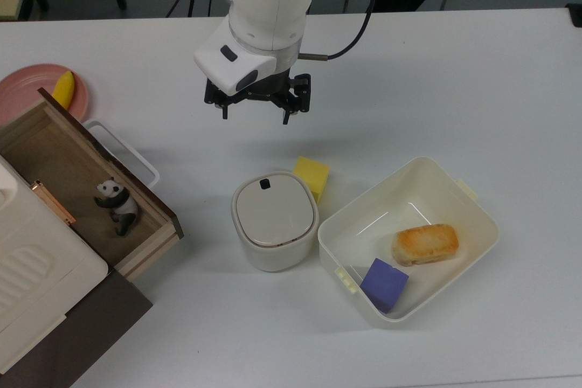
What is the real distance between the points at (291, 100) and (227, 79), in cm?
18.6
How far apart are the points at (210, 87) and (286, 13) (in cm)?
20.5
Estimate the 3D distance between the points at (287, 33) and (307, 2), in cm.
4.2
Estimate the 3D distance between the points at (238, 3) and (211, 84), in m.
0.178
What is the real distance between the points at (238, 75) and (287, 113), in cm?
19.1
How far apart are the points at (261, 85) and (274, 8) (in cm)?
14.3
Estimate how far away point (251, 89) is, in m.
0.614
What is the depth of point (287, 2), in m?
0.463
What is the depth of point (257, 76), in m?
0.553
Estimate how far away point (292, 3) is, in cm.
46.7
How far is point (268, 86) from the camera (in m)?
0.606
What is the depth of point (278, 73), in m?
0.587
